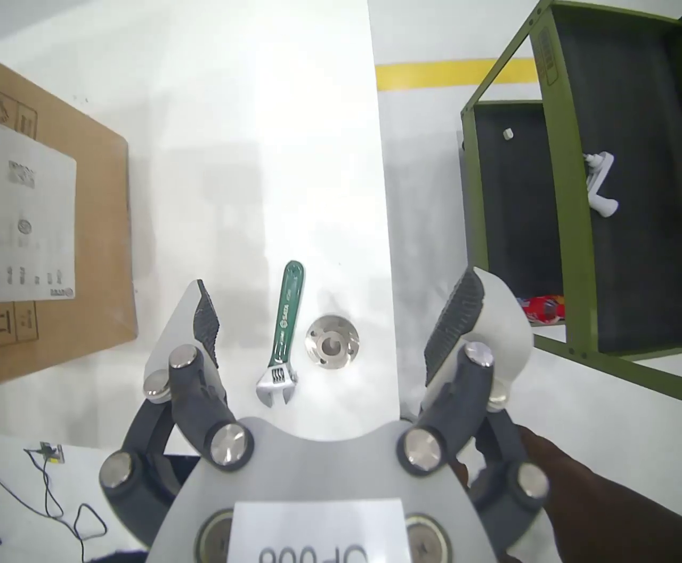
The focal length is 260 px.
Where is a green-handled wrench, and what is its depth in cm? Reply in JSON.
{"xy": [282, 331], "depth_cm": 27.3}
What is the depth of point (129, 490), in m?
0.06
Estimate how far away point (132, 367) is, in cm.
29.1
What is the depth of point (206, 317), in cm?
10.5
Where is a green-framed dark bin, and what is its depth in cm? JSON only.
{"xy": [534, 214], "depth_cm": 71.4}
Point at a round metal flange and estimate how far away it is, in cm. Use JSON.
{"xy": [332, 342], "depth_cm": 25.7}
